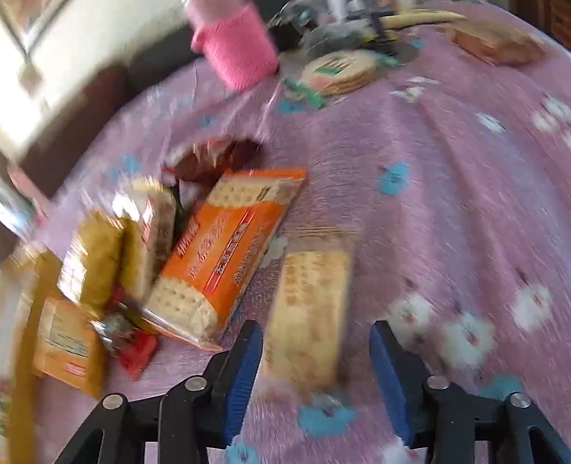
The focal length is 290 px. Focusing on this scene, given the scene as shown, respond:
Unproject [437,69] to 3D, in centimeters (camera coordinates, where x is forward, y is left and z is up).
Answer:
(20.8, -13.2, 15.1)

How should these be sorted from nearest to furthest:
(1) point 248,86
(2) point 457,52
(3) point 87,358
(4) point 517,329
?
(4) point 517,329, (3) point 87,358, (2) point 457,52, (1) point 248,86

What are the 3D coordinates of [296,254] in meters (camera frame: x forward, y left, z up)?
(0.150, -0.006, -0.011)

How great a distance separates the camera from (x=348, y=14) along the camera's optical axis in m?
0.243

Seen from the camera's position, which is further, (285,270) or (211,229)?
(211,229)

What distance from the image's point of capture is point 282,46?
35.6 centimetres

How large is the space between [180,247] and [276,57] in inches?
11.21

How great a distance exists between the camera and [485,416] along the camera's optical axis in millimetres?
53

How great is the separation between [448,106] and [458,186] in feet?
0.265

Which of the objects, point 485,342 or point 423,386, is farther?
point 485,342

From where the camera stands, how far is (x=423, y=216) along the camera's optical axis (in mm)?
138

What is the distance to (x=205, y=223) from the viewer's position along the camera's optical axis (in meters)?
0.181

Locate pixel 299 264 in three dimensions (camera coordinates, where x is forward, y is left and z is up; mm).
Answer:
(145, -7, -16)

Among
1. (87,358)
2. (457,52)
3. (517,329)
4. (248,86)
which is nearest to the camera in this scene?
(517,329)

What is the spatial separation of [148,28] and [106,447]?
195.5 cm

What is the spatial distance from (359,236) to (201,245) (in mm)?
92

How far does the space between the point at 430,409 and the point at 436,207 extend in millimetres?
106

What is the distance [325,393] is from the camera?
11.2cm

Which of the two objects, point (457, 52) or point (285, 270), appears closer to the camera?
point (285, 270)

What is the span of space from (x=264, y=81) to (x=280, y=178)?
0.719 feet

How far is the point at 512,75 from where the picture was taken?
0.549 ft

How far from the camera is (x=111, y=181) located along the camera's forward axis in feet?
1.096

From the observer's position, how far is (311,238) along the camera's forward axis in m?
0.161
